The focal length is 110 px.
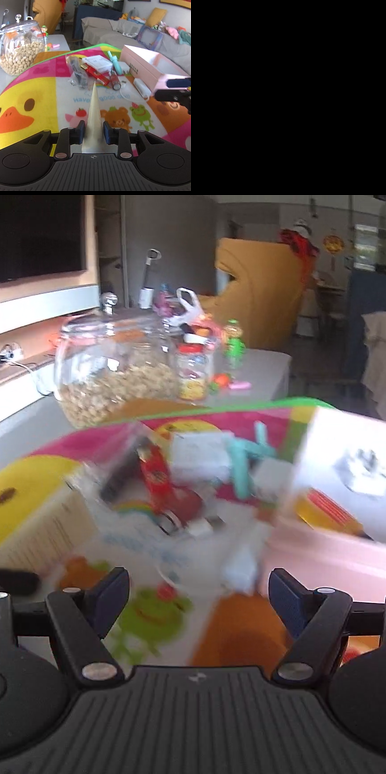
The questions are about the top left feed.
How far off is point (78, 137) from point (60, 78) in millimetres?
191

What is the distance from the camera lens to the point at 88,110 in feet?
0.636

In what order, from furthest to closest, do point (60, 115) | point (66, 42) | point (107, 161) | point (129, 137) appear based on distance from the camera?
point (66, 42) → point (60, 115) → point (129, 137) → point (107, 161)

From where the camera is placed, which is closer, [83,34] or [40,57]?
[40,57]

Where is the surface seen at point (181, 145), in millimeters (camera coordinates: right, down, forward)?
(174, 101, 153)

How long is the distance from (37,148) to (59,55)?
1.164ft

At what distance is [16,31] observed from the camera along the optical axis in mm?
328

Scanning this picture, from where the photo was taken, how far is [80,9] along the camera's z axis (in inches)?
63.22

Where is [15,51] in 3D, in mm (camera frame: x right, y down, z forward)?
(-362, -199, 368)

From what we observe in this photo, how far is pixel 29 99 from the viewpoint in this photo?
0.608 ft

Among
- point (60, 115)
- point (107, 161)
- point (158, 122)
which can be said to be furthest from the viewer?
point (158, 122)

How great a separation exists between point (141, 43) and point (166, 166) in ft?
4.998

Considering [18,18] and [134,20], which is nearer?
[18,18]

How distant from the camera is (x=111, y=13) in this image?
1788 millimetres

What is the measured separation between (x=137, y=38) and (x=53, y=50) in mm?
1173

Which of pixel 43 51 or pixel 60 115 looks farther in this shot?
pixel 43 51

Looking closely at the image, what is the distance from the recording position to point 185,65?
78.3cm

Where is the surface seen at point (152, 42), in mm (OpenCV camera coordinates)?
(687, -641, 1092)

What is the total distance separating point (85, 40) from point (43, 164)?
6.450 ft

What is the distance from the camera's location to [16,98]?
0.604ft

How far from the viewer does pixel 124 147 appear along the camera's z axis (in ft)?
0.228

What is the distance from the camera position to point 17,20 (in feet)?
1.089

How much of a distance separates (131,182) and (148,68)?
0.875ft
